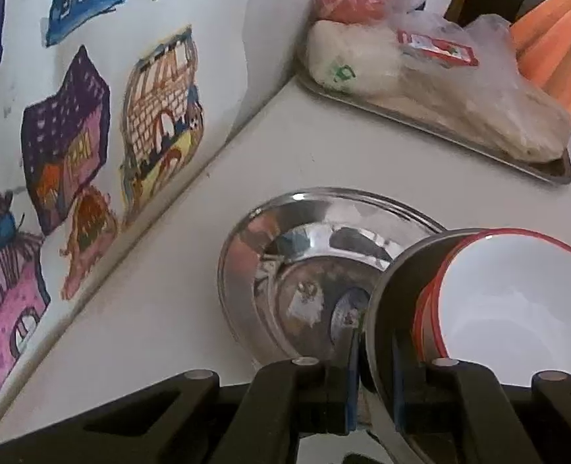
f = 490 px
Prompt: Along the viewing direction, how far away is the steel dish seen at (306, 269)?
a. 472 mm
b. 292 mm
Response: b

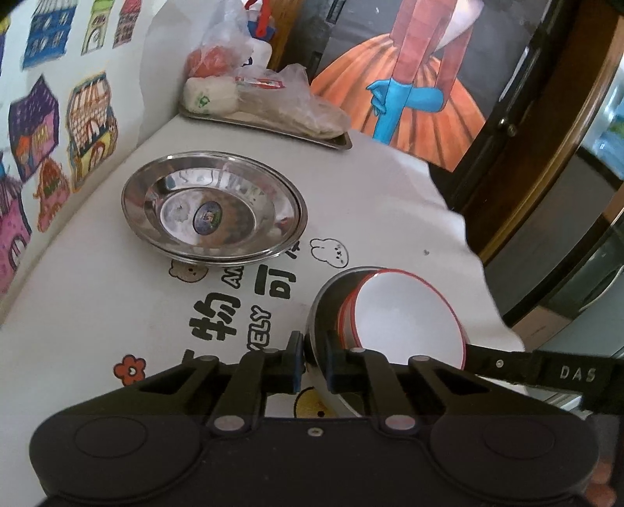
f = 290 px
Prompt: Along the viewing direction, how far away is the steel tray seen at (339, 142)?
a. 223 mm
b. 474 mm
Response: b

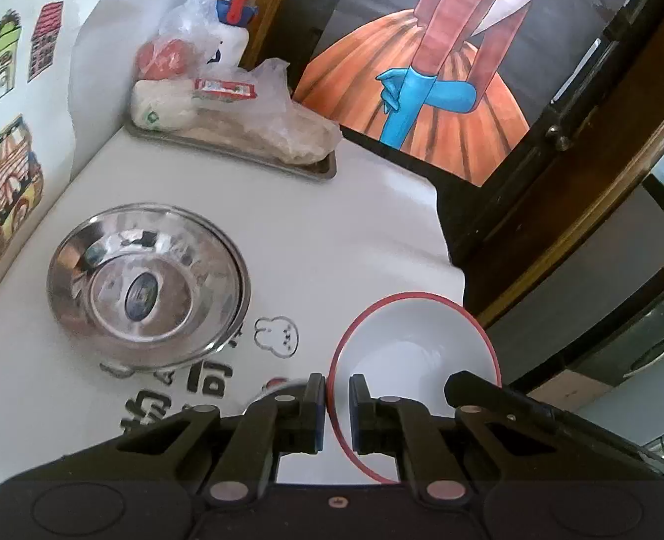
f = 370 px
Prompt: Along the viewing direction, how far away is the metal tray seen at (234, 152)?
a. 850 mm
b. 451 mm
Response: b

